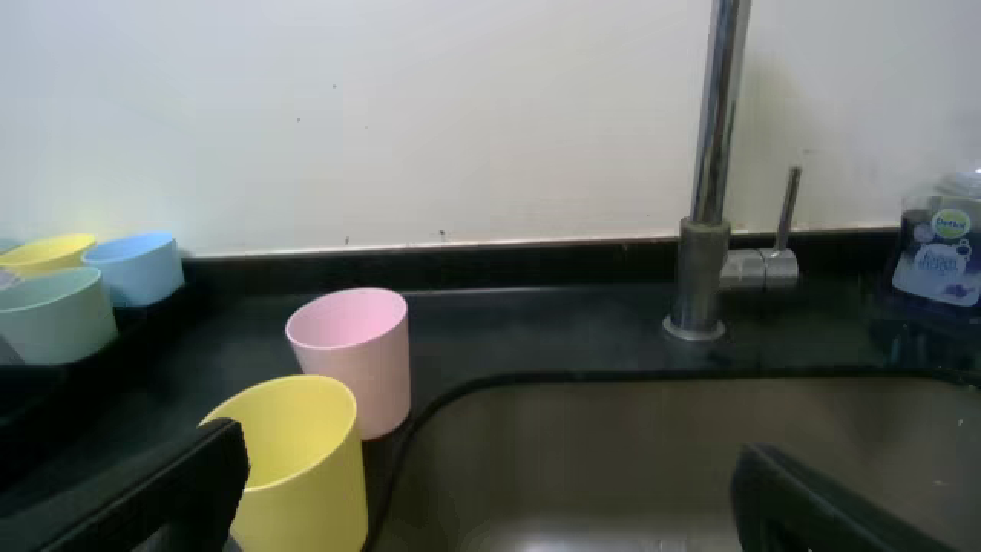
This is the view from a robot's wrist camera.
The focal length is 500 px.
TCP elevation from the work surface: 17.2 centimeters
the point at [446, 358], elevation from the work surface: 0.0 centimeters
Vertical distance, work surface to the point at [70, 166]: 14.8 centimeters
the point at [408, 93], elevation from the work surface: 19.3 centimeters
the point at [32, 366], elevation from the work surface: 3.6 centimeters
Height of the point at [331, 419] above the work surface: 6.9 centimeters
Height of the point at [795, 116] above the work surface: 14.9 centimeters
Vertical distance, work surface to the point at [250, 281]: 1.8 centimeters
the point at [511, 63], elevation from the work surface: 21.2 centimeters
